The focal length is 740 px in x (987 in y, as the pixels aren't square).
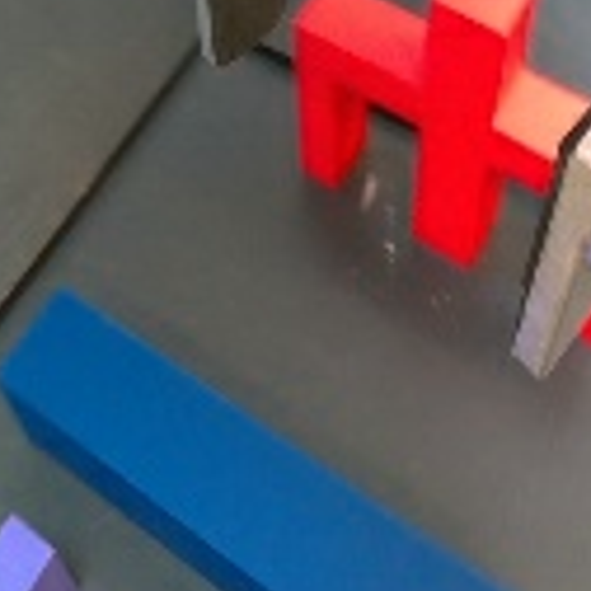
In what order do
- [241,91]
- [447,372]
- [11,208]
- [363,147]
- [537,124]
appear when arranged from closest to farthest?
[537,124], [447,372], [11,208], [363,147], [241,91]

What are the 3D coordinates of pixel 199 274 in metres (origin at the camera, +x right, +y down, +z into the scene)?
(-0.044, -0.007, 0.343)

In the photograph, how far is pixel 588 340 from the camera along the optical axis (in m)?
0.312

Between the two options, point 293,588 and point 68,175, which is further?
point 68,175

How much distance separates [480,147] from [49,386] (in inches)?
7.09

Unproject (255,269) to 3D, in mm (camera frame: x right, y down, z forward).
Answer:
(-18, -9, 343)

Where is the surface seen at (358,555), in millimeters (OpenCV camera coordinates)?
(21, 64, 238)

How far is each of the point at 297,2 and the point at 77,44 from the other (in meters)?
0.114

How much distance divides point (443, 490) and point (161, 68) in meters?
0.225

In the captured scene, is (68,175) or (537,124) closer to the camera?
(537,124)

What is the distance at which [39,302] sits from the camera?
1.123 feet

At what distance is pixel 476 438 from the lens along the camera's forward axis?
0.295m

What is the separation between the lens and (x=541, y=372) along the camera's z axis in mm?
150

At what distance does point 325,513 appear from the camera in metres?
0.246

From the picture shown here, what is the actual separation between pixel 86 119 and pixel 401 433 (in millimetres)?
193

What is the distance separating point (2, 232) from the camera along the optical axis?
0.336m

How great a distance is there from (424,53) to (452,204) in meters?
0.050

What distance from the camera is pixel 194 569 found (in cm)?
27.6

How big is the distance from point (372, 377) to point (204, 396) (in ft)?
0.256

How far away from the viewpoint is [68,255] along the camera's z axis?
0.354m

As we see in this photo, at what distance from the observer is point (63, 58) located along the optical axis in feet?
1.182

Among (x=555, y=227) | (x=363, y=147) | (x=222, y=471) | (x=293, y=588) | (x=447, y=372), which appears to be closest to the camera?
(x=555, y=227)

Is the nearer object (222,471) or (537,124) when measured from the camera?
(222,471)
